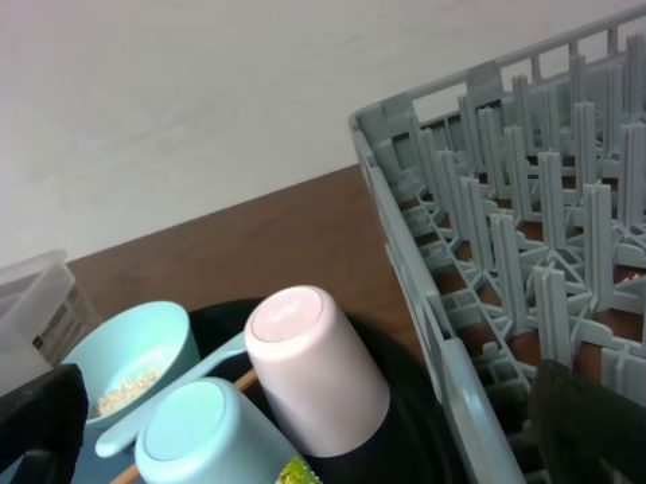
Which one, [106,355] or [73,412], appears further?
[106,355]

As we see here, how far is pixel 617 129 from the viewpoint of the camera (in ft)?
1.218

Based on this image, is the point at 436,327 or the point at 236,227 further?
the point at 236,227

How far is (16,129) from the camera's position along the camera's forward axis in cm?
56.7

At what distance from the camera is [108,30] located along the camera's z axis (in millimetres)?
511

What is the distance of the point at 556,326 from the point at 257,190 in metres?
0.461

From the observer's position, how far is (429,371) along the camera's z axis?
0.285 m

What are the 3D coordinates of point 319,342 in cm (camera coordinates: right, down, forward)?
(-0.2, 5.4, 23.5)

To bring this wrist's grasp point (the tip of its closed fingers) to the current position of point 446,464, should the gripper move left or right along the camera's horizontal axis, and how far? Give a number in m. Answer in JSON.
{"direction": "right", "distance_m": 0.069}

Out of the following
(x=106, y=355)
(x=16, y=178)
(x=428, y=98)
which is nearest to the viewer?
(x=106, y=355)

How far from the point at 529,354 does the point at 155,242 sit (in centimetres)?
51.5

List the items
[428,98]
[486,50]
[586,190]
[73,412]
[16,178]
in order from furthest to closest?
[16,178], [486,50], [428,98], [586,190], [73,412]

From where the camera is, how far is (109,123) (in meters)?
0.565

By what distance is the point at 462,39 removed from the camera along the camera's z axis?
1.718ft

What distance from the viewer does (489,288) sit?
1.054 feet

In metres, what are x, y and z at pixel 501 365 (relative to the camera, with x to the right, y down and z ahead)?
(0.104, 0.072, 0.259)

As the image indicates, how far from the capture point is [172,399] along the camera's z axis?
0.221 metres

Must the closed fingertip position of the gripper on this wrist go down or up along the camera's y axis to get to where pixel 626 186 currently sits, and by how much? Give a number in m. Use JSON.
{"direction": "up", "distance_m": 0.073}

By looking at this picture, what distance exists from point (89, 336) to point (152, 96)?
0.327 meters

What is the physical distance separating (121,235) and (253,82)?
31.1 centimetres

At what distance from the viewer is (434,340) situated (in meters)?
0.199

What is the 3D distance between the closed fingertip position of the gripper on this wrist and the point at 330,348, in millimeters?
148

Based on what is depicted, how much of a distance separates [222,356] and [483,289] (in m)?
0.193

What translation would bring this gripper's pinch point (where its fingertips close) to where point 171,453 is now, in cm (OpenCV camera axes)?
(-6.5, 6.1, 10.0)

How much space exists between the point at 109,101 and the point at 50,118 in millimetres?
88

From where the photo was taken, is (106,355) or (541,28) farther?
(541,28)

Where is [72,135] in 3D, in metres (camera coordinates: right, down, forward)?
(-0.338, -0.144, 0.573)
